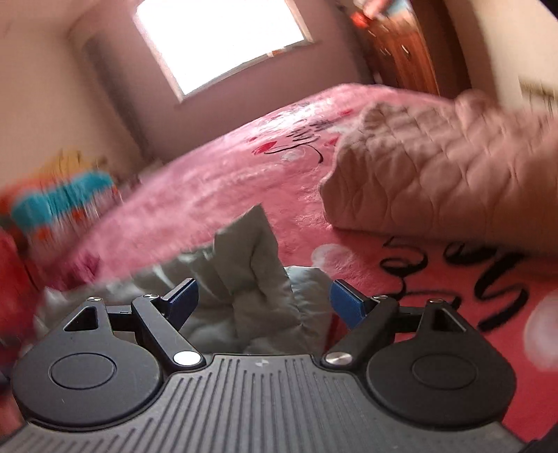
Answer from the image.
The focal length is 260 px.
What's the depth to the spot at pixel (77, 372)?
0.04 metres.
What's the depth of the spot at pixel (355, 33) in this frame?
1.68 metres.
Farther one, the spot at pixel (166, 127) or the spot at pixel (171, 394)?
The spot at pixel (166, 127).
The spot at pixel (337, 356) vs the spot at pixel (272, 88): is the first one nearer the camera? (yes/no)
Yes.
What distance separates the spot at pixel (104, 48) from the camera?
1.55 metres.
